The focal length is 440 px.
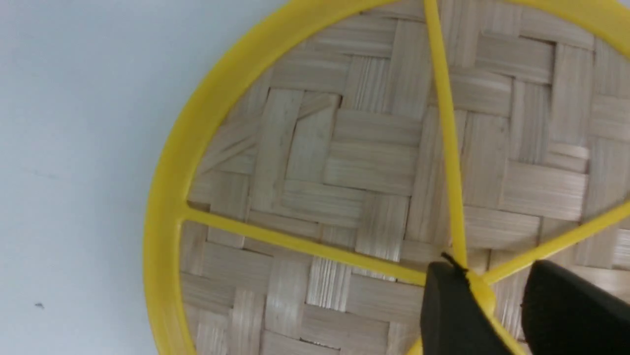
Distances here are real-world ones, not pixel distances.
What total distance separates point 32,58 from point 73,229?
0.237 ft

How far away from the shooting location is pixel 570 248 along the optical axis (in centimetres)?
15.4

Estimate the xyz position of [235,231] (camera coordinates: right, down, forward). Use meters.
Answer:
(-0.030, 0.018, 0.162)

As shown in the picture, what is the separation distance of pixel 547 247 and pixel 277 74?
111 millimetres

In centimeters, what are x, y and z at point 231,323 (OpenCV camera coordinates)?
(-3.2, 5.2, 16.7)

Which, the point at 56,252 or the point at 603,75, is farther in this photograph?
the point at 56,252

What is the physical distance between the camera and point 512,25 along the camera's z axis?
6.16 inches

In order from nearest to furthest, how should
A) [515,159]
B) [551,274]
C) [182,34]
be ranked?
[551,274]
[515,159]
[182,34]

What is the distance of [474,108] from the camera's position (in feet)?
0.504

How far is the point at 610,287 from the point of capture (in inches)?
6.13

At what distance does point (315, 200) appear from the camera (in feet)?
0.511

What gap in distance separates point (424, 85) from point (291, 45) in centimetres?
4.9

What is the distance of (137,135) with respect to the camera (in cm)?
18.6

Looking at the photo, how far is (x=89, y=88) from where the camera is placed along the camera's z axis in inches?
7.25

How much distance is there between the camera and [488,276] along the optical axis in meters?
0.152

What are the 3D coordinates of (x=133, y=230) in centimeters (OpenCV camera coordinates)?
(-7.8, 2.0, 18.8)

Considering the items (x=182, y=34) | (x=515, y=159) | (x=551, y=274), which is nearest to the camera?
(x=551, y=274)

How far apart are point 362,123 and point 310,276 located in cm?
5.7

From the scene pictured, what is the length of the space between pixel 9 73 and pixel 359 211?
15.5cm

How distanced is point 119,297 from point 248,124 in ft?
0.315

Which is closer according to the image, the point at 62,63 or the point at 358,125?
the point at 358,125

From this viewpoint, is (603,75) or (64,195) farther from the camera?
(64,195)

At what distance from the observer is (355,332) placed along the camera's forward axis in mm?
159
